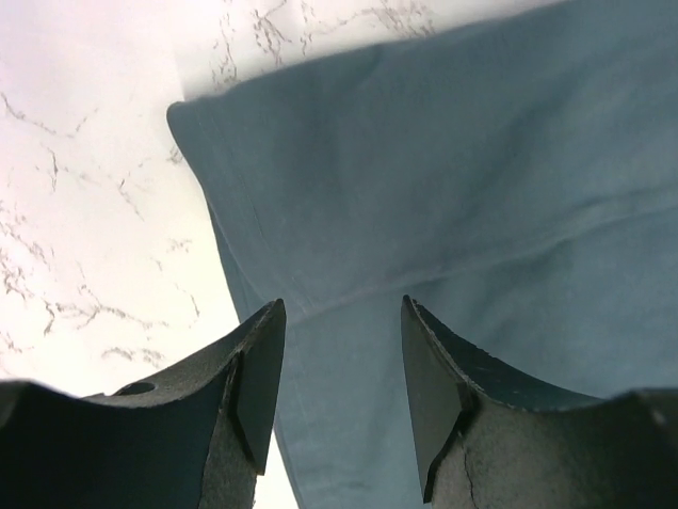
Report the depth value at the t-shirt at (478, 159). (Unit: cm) I'd estimate 20.0 centimetres.
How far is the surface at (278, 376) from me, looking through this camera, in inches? Roughly 5.2 inches from the viewpoint.
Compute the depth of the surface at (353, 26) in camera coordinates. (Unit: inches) Depth: 7.4 inches.
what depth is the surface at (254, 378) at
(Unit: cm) Its depth is about 9.9 centimetres.
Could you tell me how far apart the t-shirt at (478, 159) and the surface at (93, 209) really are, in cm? About 20.7 centimetres.
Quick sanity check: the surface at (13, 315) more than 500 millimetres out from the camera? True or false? false
